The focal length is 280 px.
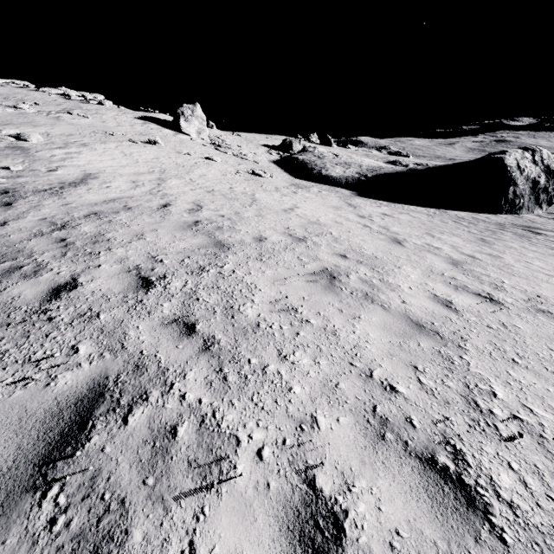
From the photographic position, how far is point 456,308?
454 cm

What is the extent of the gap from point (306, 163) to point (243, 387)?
2741 centimetres

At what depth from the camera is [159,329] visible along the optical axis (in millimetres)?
3244

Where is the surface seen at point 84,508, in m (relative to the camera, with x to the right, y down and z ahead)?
(-1.19, 1.43, 1.71)

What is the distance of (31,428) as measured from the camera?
2115 mm

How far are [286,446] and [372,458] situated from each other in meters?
0.66

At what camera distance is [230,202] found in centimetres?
1071

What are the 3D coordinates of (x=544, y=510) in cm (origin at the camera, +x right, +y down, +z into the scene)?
(183, 159, 189)

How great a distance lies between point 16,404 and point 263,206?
9.41 m

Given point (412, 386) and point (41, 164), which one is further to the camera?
point (41, 164)

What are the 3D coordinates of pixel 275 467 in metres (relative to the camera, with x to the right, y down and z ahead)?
(-0.01, 1.38, 2.00)

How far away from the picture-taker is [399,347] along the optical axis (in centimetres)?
341

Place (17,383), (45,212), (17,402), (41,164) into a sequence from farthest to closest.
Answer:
(41,164) → (45,212) → (17,383) → (17,402)

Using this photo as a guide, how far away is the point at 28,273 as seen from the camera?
4199 mm

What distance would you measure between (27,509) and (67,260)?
3966mm

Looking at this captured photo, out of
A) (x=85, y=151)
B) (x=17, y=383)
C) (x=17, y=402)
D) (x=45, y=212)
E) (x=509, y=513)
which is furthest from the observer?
(x=85, y=151)

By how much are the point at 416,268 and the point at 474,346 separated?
2792 millimetres

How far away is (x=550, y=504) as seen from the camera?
1.93 m

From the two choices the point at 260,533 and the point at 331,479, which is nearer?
the point at 260,533

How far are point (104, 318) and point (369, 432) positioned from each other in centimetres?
313

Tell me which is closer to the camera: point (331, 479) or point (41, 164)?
point (331, 479)

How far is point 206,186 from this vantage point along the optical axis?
13414mm

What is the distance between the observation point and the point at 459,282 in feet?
18.4
